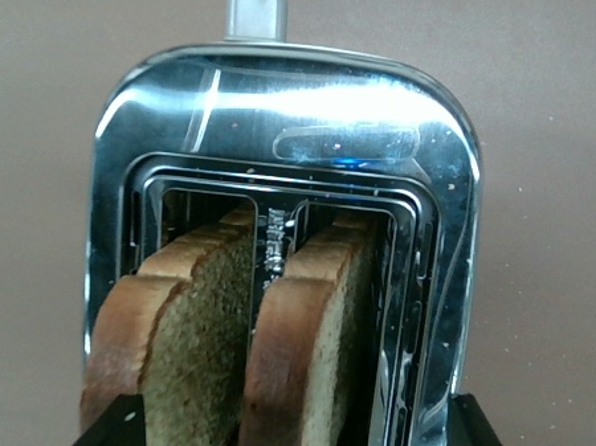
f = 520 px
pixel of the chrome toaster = (288, 140)
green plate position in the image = Green plate not visible.
